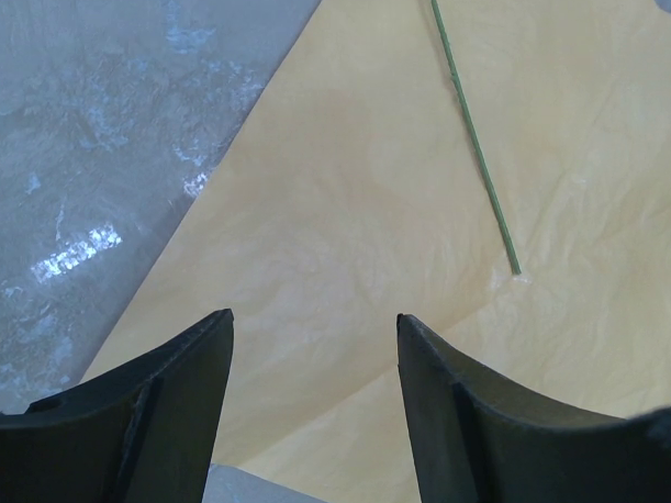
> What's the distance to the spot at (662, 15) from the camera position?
17.7 inches
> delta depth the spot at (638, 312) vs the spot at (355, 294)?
4.7 inches
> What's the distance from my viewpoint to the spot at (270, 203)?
11.9 inches
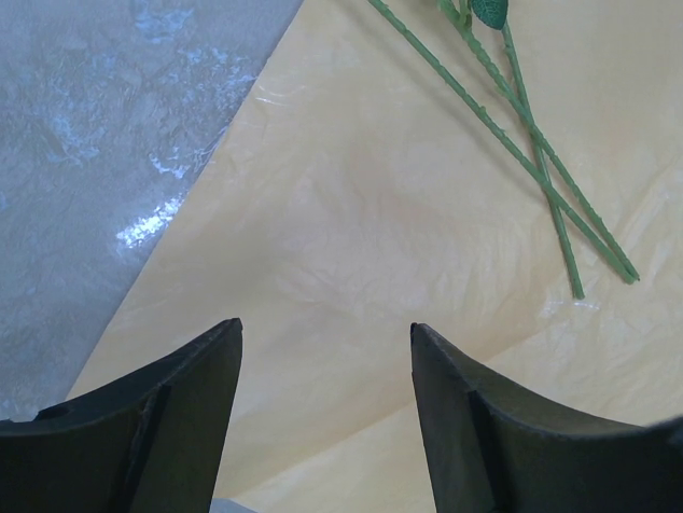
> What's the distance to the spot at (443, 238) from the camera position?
11.0 inches
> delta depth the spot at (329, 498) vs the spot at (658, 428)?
10.0 inches
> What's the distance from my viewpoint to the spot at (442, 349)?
4.4 inches
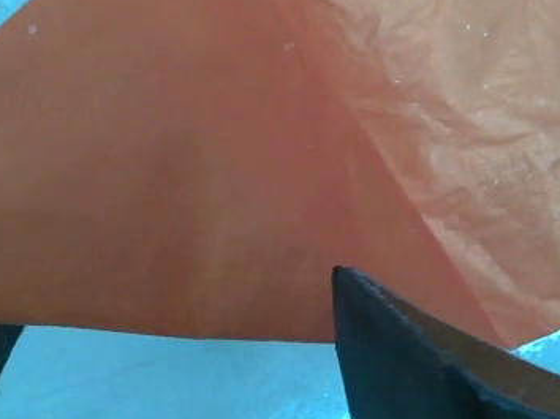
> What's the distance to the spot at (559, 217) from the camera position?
9.6 inches
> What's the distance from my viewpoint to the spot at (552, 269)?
9.8 inches
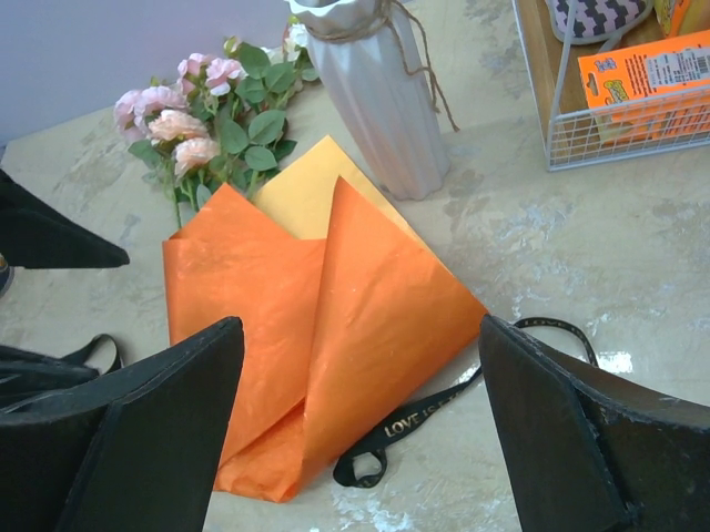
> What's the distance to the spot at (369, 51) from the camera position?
11.8 inches
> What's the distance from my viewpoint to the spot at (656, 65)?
14.7 inches
